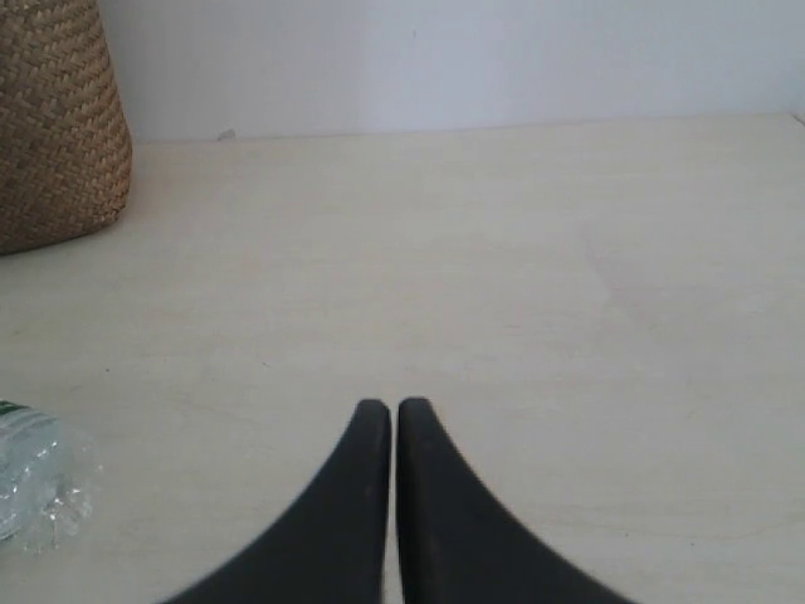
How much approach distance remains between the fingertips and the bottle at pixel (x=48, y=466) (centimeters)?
about 17.9 centimeters

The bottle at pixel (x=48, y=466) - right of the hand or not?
no

